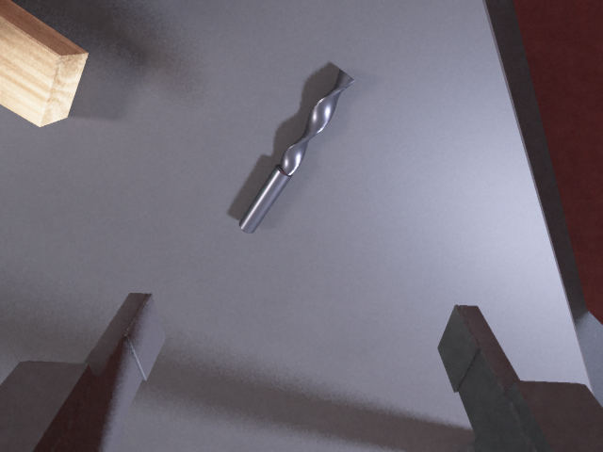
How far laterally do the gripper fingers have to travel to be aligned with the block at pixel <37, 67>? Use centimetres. Close to 12.9 cm to the left.
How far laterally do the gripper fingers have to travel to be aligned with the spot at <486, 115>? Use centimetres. Close to 10.2 cm to the right.
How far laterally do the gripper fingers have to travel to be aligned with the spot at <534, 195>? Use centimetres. Close to 14.7 cm to the right.
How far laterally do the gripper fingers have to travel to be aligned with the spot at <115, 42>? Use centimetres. Close to 10.1 cm to the left.
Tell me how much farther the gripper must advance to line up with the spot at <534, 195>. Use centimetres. Around 11.5 cm to go.
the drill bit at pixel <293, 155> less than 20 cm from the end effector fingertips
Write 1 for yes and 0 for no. 1
